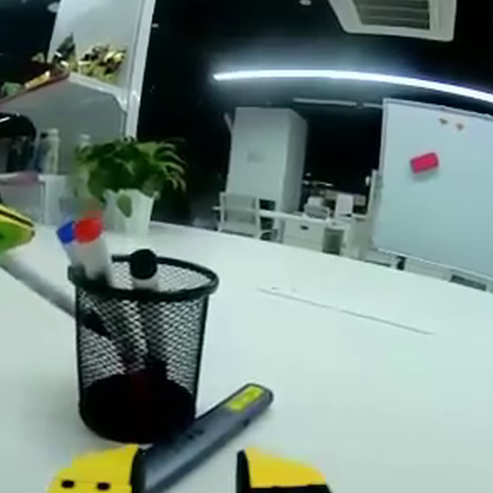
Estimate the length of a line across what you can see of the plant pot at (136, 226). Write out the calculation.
Actual span ~ 14.0 cm
Edges: (106, 213), (151, 213)
Apparent span = 151 - 106 = 45 px
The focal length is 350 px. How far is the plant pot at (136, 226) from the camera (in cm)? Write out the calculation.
Depth = focal length * actual span / apparent span = 350 * 14.0 / 45 = 108.9 cm
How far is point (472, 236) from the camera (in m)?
0.955
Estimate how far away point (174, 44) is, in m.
3.463
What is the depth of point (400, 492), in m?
0.153
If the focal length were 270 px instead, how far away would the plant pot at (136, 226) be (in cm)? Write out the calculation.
Depth = focal length * actual span / apparent span = 270 * 14.0 / 45 = 84.0 cm
